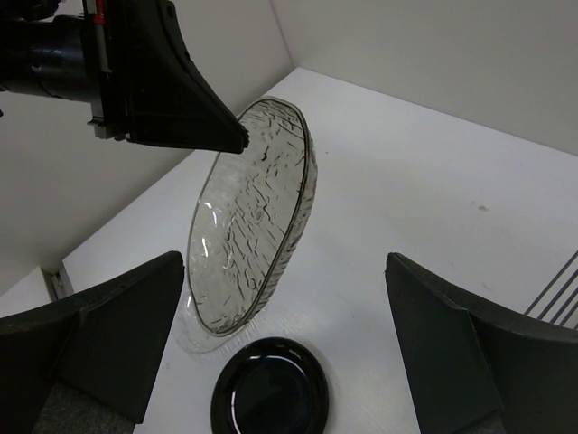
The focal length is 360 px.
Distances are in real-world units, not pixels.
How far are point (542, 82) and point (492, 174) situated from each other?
132 millimetres

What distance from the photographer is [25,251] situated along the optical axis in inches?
27.29

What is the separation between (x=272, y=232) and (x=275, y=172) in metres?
0.043

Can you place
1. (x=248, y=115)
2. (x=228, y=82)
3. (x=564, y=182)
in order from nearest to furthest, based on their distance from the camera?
(x=248, y=115)
(x=564, y=182)
(x=228, y=82)

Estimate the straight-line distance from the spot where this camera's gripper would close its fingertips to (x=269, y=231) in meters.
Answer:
0.067

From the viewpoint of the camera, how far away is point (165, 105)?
0.834 ft

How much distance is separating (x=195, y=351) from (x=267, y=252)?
0.367 meters

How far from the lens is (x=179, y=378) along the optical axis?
1.599ft

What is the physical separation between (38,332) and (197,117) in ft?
0.703

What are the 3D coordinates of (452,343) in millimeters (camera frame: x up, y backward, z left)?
(-31, -84, -37)

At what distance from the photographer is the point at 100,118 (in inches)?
9.71

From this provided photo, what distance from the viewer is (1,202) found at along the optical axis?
0.631m

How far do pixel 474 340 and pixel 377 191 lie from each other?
50.9 cm

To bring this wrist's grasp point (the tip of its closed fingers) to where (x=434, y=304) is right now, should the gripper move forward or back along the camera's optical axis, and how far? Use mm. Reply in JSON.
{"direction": "back", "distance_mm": 55}

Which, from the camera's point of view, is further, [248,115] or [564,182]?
[564,182]

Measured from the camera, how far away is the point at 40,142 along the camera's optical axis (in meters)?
0.625

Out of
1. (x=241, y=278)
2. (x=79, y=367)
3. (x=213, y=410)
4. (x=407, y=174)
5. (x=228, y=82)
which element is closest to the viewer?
(x=79, y=367)

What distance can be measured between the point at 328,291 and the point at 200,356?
0.203 meters

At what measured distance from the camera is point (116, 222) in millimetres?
742

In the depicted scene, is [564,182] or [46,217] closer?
[564,182]

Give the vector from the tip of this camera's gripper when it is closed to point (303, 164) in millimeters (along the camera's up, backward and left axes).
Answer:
(44, -31, -9)

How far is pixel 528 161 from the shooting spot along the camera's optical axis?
1.681 feet

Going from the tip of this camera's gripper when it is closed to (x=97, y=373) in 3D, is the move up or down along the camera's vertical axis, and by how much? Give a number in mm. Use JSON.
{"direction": "down", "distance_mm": 20}

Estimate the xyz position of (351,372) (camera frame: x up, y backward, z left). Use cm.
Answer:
(-18.9, -42.0, -6.5)

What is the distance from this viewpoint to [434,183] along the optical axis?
0.543m

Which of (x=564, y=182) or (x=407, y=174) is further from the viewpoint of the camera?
(x=407, y=174)

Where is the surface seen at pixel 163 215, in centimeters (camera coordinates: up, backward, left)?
(-0.3, -70.7, 26.8)
